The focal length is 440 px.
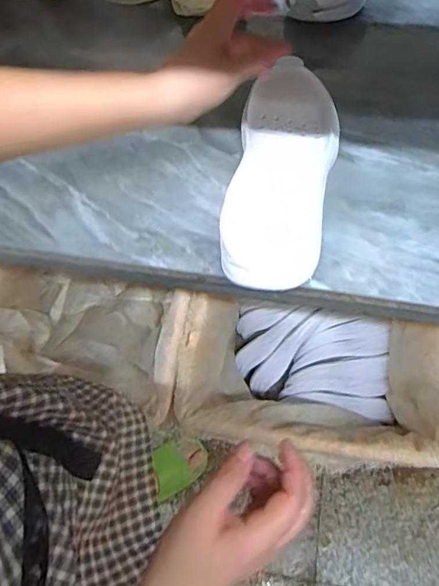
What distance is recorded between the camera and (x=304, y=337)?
1.095 meters

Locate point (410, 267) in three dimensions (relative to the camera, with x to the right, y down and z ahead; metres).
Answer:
(0.178, -0.026, 0.399)

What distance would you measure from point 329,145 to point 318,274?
0.145 metres

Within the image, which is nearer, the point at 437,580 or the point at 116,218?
the point at 116,218

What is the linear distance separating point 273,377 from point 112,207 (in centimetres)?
73.7

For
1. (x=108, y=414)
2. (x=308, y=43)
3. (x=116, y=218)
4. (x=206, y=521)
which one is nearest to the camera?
(x=206, y=521)

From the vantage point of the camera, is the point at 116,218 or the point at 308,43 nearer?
the point at 116,218

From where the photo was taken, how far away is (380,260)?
40.6 centimetres

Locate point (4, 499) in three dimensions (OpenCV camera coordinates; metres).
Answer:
(-0.183, 0.167, 0.485)

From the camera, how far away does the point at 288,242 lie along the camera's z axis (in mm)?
402

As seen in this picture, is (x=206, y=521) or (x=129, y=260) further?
(x=129, y=260)

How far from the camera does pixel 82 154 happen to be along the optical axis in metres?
0.511

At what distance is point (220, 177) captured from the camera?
0.469 meters

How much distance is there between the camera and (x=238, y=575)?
0.347m

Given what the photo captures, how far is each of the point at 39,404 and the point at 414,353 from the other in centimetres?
63.3

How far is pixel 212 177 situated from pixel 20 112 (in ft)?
0.644

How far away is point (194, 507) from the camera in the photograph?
358mm

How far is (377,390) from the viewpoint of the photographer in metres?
1.077

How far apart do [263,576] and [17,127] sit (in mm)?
1161

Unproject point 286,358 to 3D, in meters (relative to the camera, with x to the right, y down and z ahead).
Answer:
(0.166, 0.135, 1.106)

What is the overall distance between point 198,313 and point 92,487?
0.285 meters

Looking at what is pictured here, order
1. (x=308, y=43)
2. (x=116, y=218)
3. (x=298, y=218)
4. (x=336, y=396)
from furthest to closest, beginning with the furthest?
(x=336, y=396) → (x=308, y=43) → (x=116, y=218) → (x=298, y=218)

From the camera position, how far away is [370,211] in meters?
0.427
